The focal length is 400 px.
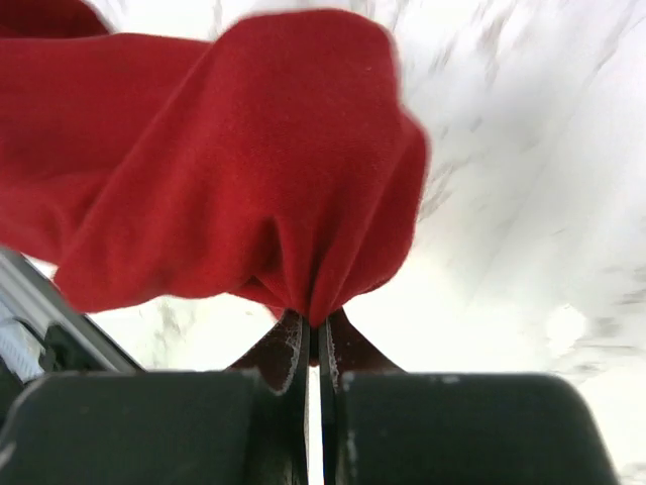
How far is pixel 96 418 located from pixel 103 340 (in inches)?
21.13

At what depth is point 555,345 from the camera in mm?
277

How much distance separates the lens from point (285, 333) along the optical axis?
99 millimetres

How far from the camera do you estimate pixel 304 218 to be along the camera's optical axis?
0.116 meters

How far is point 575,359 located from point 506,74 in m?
0.209

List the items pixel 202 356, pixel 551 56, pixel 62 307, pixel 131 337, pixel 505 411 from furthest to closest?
pixel 62 307 > pixel 131 337 > pixel 202 356 > pixel 551 56 > pixel 505 411

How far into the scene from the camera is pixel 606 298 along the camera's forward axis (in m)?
0.263

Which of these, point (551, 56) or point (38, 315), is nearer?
point (551, 56)

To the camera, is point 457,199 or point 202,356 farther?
point 202,356

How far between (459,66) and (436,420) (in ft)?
1.065

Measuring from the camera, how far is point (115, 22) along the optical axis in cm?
47.6

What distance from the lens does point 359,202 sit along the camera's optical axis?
122 mm

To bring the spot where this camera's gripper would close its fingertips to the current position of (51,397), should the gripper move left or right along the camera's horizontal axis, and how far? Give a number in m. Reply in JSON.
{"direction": "left", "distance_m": 0.021}

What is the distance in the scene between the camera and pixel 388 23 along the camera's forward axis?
1.074 ft

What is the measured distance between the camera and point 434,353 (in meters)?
0.314

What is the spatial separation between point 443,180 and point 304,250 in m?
0.224

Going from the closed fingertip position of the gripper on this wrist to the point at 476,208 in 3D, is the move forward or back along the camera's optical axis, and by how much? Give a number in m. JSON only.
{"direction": "forward", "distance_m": 0.149}

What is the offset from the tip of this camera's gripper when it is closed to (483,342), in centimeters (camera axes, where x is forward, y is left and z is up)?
(14.9, -12.5, -5.4)

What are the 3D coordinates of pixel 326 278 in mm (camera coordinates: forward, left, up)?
(116, -2, -10)

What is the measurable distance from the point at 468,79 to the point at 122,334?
461 millimetres

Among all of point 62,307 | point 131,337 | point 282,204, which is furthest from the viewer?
point 62,307

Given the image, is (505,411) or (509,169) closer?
(505,411)

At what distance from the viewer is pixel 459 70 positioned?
11.91 inches

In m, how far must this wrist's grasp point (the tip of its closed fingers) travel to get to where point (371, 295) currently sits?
0.194

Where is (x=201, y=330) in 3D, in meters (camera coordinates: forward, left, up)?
(0.421, 0.128, -0.093)

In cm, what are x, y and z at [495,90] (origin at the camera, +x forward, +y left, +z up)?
(29.2, -13.0, 11.4)

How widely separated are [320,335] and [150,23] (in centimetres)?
48.5
